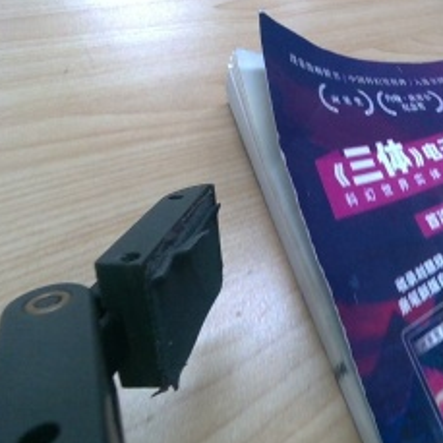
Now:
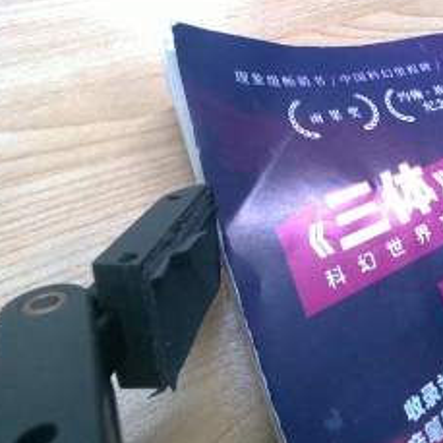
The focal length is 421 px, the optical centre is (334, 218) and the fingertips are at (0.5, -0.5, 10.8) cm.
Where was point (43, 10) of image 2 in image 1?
[129, 36]
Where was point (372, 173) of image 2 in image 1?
[371, 141]
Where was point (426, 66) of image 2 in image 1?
[403, 82]
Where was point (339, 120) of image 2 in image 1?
[349, 105]
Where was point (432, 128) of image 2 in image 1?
[408, 121]
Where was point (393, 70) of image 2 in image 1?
[382, 80]
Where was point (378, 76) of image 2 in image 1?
[372, 82]
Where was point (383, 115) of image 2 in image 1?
[376, 107]
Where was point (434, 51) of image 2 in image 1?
[408, 73]
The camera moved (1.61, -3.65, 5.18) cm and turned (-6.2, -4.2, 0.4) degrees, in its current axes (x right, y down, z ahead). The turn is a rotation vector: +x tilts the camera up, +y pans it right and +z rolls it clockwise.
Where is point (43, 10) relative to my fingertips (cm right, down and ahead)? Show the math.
Same point in image 1: (129, 36)
Lens distortion: small
Without the rotation = (129, 36) rotated by (6.2, 4.2, -0.4) degrees = (155, -12)
Shift in x = 155 - 43 = 112 px
Pixels from centre = 155 - 334 = -179 px
Depth = (focal length × move right - pixels from centre × move ahead) / shift = (421 × 1.61 - (-179) × 5.18) / 112 = (677.81 - (-927.22)) / 112 = 1605.03 / 112 = 14.3 cm
Right of the camera ≈ -10.0 cm
Down from the camera ≈ -7.2 cm
From the fingertips = (right, down, depth) - fingertips = (-10.0, -7.2, 14.3) - (0.5, -0.5, 10.8) = (-10.5, -6.7, 3.5) cm
Between the fingers? no
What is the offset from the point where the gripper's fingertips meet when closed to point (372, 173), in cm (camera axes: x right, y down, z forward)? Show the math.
Same point in image 1: (371, 141)
Lens distortion: small
Without the rotation = (371, 141) rotated by (6.2, 4.2, -0.4) degrees = (403, 91)
Shift in y = 91 - 173 = -82 px
Pixels from centre = 91 - 218 = -127 px
Depth = (focal length × move down - pixels from centre × move ahead) / shift = (421 × (-3.65) - (-127) × 5.18) / (-82) = (-1536.65 - (-657.86)) / (-82) = -878.79 / (-82) = 10.7 cm
Right of the camera = (x - centre x) × depth / focal length = (372 - 334) × 10.7 / 421 = 1.0 cm
Down from the camera = (y - centre y) × depth / focal length = (173 - 218) × 10.7 / 421 = -1.1 cm
From the fingertips = (right, down, depth) - fingertips = (1.0, -1.1, 10.7) - (0.5, -0.5, 10.8) = (0.5, -0.6, -0.1) cm
Between the fingers? yes
